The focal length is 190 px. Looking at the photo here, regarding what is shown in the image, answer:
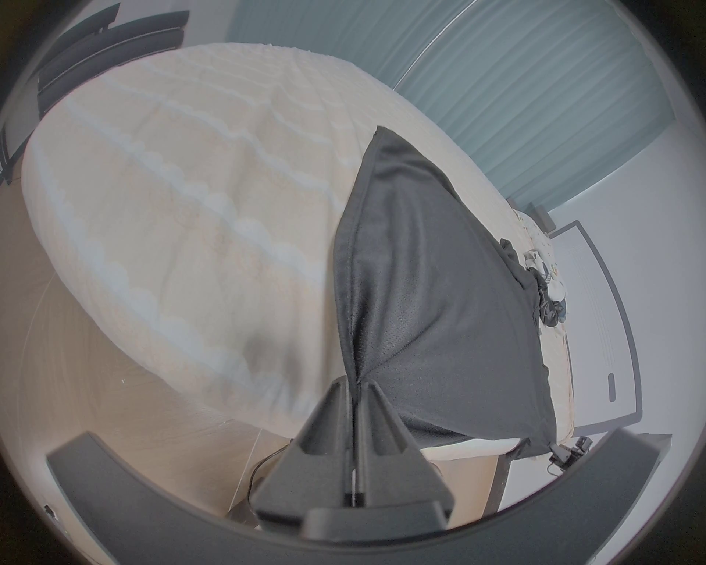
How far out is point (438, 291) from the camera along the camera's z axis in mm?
176

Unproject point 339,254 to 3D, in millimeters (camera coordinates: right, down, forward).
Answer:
(-9, -20, 138)

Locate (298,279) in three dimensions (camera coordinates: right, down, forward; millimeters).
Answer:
(-35, -2, 121)

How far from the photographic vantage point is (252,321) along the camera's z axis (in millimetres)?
98

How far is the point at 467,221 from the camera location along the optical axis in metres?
0.295

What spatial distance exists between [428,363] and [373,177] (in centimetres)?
20.3

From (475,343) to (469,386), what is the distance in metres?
0.048

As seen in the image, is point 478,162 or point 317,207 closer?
point 317,207

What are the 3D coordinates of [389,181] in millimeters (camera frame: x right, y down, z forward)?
(47, -126, 220)

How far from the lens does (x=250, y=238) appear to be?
0.113 m

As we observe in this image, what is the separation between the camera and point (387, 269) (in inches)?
6.02

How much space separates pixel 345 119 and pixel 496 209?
69.6 cm

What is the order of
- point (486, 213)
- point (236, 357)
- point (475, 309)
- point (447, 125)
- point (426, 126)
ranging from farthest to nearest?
1. point (447, 125)
2. point (426, 126)
3. point (486, 213)
4. point (475, 309)
5. point (236, 357)

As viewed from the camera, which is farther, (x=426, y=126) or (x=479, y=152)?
(x=479, y=152)

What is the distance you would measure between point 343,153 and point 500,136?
1.692 metres

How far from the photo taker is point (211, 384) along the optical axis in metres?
0.081

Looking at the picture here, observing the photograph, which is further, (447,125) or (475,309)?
(447,125)

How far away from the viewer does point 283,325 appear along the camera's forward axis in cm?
10.6

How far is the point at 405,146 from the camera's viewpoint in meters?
0.277

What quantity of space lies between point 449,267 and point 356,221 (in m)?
0.123

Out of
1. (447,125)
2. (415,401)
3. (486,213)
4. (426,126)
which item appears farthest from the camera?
(447,125)

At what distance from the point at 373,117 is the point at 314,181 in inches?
12.66

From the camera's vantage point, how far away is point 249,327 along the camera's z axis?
96 millimetres
